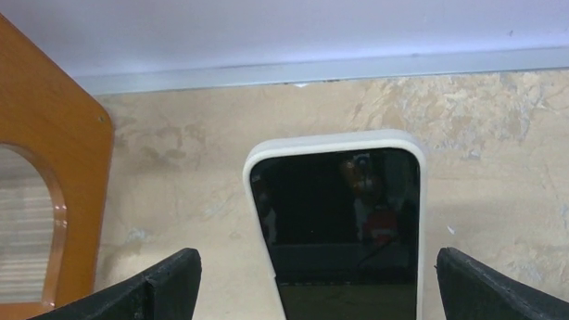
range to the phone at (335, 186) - 16.4 centimetres
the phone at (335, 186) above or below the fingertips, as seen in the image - above
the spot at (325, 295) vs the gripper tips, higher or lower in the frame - lower
